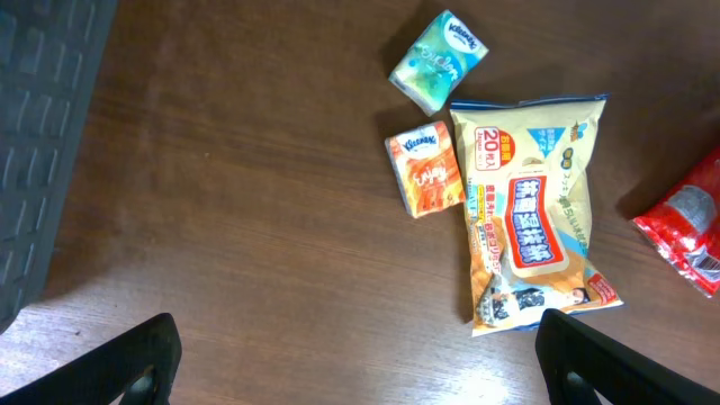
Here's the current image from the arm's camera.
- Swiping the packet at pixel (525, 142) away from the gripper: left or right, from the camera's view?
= right
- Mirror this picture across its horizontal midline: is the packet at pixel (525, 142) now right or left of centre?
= right
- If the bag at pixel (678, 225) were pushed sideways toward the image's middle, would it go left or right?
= left
